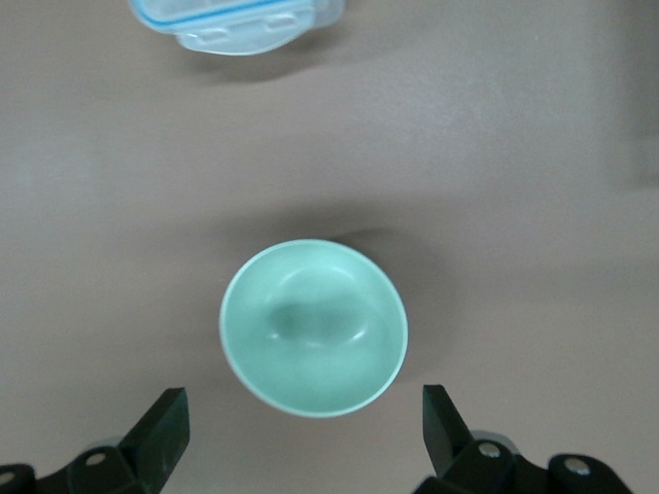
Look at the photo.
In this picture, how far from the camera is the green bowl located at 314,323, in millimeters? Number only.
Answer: 326
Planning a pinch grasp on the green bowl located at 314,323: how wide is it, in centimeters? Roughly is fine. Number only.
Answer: 14
